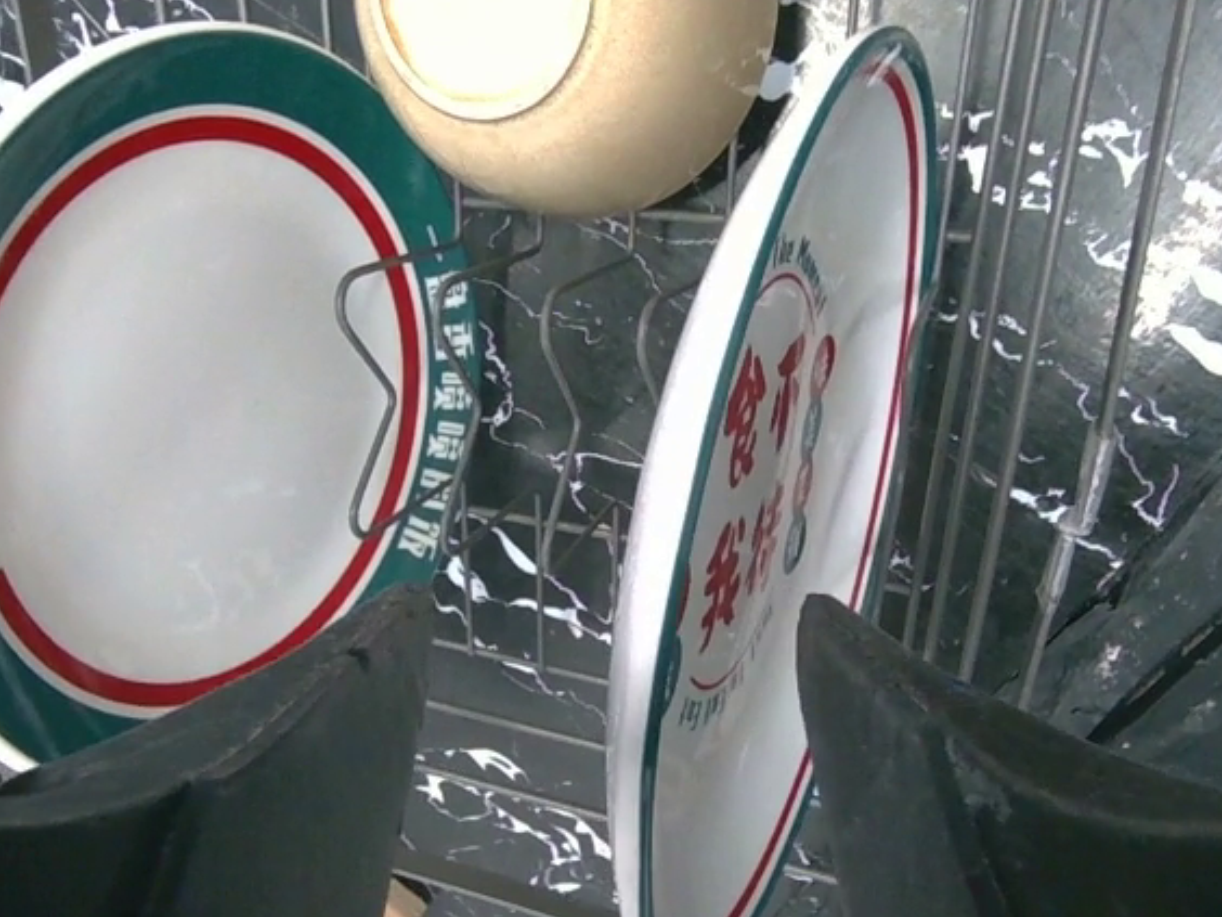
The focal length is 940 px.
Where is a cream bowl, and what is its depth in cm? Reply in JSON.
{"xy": [568, 76], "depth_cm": 21.7}
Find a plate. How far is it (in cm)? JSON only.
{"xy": [126, 406], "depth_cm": 22.6}
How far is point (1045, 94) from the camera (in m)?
0.257
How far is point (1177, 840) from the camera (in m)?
0.048
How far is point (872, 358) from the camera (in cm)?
26.7
